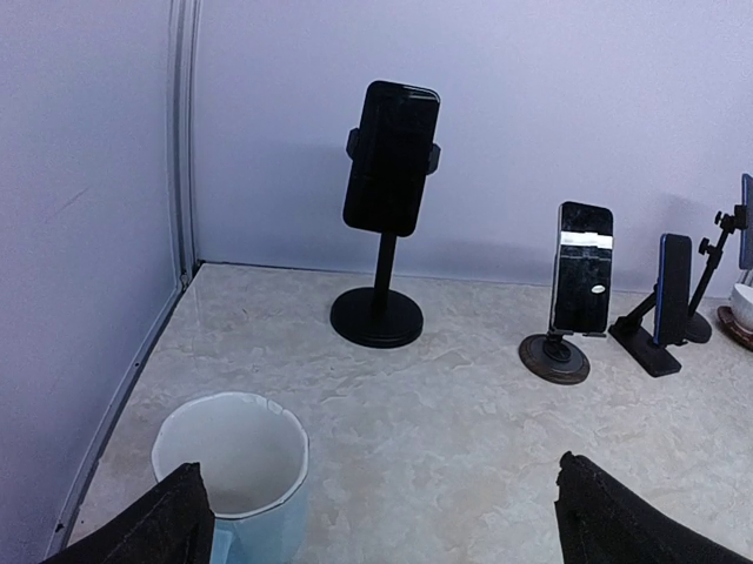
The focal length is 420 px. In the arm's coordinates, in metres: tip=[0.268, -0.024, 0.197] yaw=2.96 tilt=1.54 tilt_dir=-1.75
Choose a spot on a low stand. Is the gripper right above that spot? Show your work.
Low stand: at (550, 357)
Going straight down, the gripper lands: below the picture
Offset right in the picture ≈ 0.227 m
Offset up in the picture ≈ 0.306 m
Picture right, in the arm's axes = (cos(yaw), sin(yaw)) = (cos(2.96), sin(2.96)) = (-0.984, 0.181)
Picture up, in the arm's axes = (-sin(yaw), cos(yaw)) = (-0.181, -0.984)
Move = offset right × picture right + offset up × picture up = 0.227 × (-0.984, 0.181) + 0.306 × (-0.181, -0.984) = (-0.279, -0.260) m
New position = tip + move = (0.268, -0.024) + (-0.279, -0.260) = (-0.011, -0.284) m
Length of the move = √((-0.279)² + (-0.260)²) = 0.381 m
Lined up (within 0.02 m)? 0.381 ≥ 0.02, so no
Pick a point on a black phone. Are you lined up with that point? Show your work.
Black phone: at (398, 118)
Going straight down, the gripper lands: below the picture
Offset right in the picture ≈ 0.012 m
Offset up in the picture ≈ 0.334 m
Picture right, in the arm's axes = (cos(yaw), sin(yaw)) = (cos(2.96), sin(2.96)) = (-0.984, 0.181)
Picture up, in the arm's axes = (-sin(yaw), cos(yaw)) = (-0.181, -0.984)
Move = offset right × picture right + offset up × picture up = 0.012 × (-0.984, 0.181) + 0.334 × (-0.181, -0.984) = (-0.072, -0.326) m
New position = tip + move = (0.268, -0.024) + (-0.072, -0.326) = (0.196, -0.350) m
Length of the move = √((-0.072)² + (-0.326)²) = 0.334 m
Lined up (within 0.02 m)? 0.334 ≥ 0.02, so no
